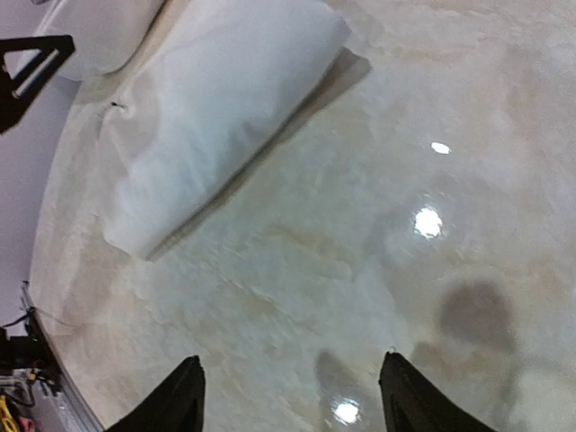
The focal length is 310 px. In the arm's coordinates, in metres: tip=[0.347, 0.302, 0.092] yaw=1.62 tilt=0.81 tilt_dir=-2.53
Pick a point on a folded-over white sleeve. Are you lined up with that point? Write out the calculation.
Folded-over white sleeve: pixel (237, 65)
Spot straight below the gripper: (364, 333)
Gap right in the picture: about -0.052 m
Gap up in the picture: about 0.164 m
Picture right, in the arm's axes = (cos(yaw), sin(yaw)) = (cos(1.62), sin(1.62)) = (-0.049, 0.999)
Picture up, in the arm's axes = (-sin(yaw), cos(yaw)) = (-0.999, -0.049)
Move = gap right * picture right + gap up * picture up = -0.052 * (-0.049, 0.999) + 0.164 * (-0.999, -0.049) = (-0.161, -0.060) m
Goal = tip + move = (0.347, 0.302) + (-0.161, -0.060) = (0.186, 0.242) m
Length of the move = sqrt((-0.161)^2 + (-0.060)^2) = 0.172 m
Lined up (within 0.02 m)? 0.172 >= 0.02, so no
